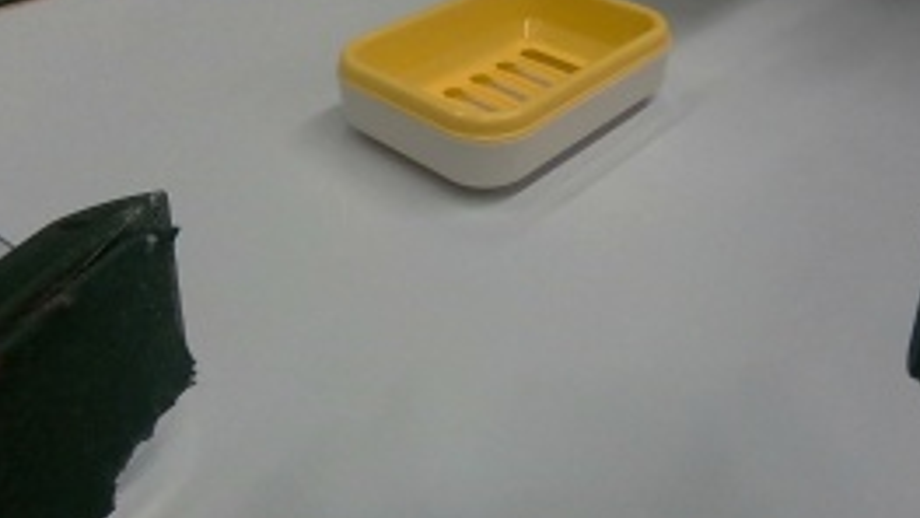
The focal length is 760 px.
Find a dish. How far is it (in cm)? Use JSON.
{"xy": [505, 75], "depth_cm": 34.2}
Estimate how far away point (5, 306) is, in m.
0.06
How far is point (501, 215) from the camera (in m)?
0.28
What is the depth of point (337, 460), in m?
0.20
